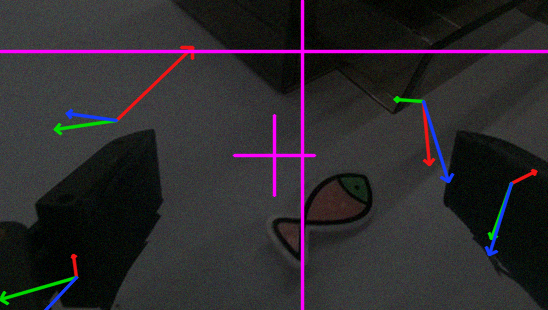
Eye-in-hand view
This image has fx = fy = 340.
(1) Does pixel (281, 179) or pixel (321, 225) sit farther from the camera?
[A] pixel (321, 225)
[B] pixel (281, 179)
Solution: [B]
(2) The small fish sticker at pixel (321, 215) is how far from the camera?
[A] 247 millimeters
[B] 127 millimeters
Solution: [B]
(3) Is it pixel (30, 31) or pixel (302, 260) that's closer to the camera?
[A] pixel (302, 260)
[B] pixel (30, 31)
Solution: [A]
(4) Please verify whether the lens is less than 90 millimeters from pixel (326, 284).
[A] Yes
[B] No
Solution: [B]
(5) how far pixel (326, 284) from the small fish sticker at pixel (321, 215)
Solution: 24 millimeters
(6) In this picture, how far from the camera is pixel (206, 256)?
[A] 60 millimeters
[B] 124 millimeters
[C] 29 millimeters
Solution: [B]
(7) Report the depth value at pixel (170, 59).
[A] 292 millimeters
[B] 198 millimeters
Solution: [B]
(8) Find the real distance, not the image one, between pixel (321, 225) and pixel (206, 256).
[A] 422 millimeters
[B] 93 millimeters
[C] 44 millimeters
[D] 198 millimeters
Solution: [C]
